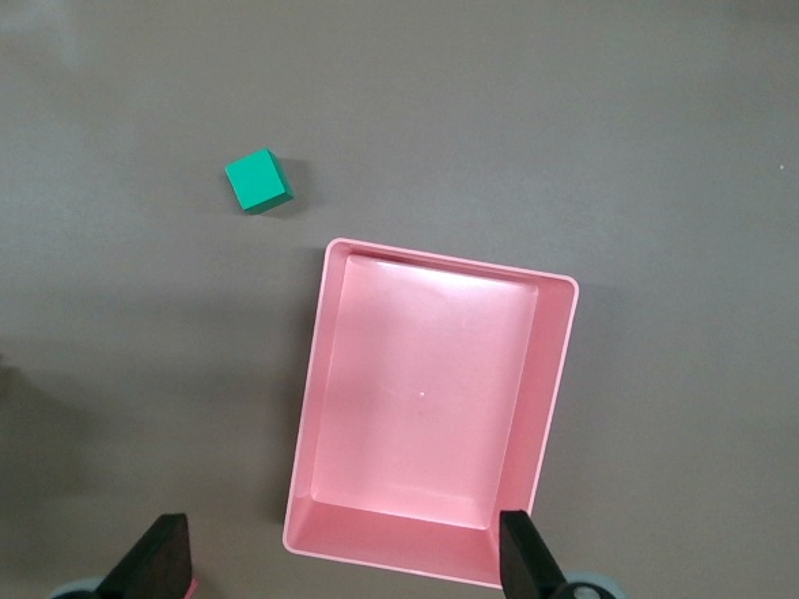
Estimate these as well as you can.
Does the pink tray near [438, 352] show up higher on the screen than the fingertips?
yes
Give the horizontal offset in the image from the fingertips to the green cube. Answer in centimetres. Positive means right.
-11.1
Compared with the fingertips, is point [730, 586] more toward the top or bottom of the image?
bottom
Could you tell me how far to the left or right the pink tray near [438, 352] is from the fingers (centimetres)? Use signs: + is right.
8.2
